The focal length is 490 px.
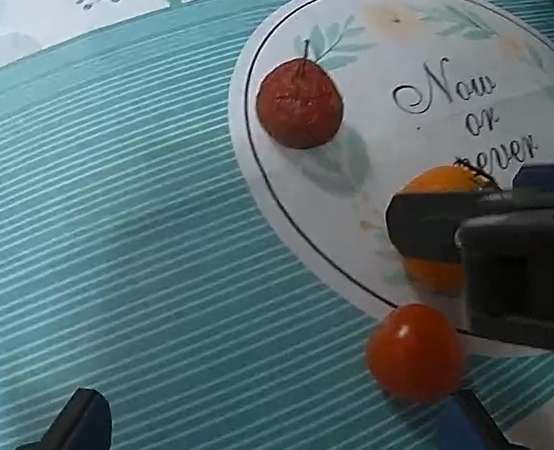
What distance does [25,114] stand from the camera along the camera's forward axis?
0.184 m

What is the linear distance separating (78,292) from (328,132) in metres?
0.102

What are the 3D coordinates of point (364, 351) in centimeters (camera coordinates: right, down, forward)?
(2.8, 3.9, 14.8)

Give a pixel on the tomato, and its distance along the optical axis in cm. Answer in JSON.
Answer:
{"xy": [416, 351], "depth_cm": 12.7}

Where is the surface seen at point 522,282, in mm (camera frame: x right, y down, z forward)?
(36, 8, 65)

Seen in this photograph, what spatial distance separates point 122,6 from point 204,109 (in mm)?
85

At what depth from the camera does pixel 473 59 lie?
217mm

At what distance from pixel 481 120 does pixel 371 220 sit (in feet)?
0.252

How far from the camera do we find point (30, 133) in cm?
17.9

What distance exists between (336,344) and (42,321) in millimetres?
96

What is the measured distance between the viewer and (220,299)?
0.502 ft

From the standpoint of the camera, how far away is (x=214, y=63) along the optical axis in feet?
0.657

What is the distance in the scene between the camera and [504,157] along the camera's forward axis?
0.621 feet

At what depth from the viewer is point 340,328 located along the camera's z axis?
0.151 meters

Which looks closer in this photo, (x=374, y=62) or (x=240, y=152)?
(x=240, y=152)

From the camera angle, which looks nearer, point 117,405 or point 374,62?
point 117,405

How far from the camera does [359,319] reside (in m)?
0.153

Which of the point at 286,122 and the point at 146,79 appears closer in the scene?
the point at 286,122
